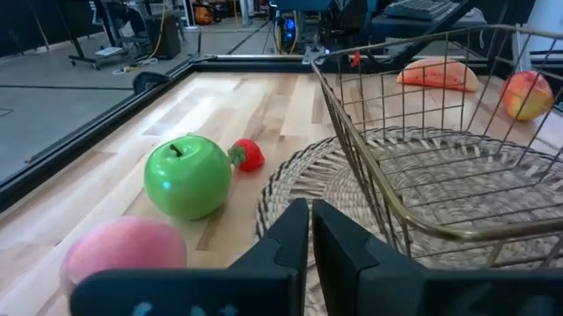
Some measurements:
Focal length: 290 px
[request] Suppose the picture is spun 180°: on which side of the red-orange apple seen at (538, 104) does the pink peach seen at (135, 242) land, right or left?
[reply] right
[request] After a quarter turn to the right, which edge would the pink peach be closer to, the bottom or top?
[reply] top
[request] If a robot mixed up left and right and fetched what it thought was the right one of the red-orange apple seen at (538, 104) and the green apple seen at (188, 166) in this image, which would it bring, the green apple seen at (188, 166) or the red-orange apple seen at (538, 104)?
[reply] the green apple
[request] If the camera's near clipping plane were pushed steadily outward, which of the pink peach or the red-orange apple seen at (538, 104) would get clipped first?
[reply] the pink peach
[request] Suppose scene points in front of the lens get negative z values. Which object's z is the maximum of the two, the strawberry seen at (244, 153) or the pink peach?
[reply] the pink peach
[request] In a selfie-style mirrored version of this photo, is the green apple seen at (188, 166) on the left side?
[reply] no
